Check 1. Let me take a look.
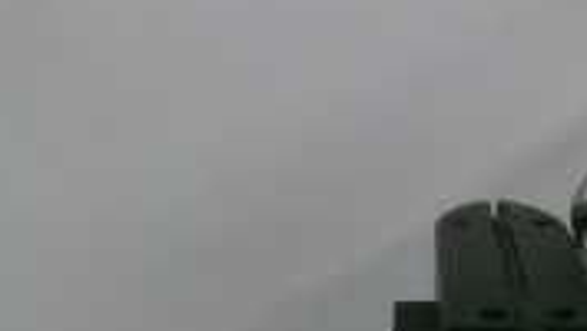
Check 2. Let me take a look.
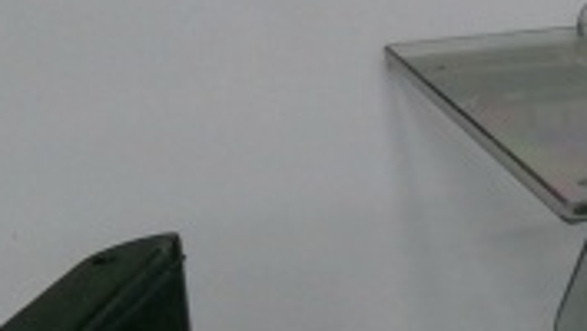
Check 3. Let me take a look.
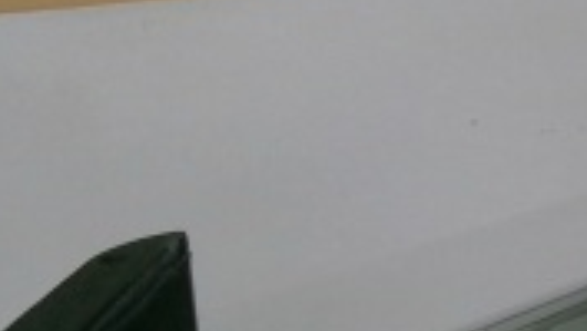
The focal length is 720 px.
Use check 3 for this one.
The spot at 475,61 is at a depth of 368 millimetres.
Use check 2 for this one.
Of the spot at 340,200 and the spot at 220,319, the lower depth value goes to the spot at 220,319.
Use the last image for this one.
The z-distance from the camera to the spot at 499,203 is 276 millimetres.
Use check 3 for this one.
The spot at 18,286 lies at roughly 237 millimetres from the camera.
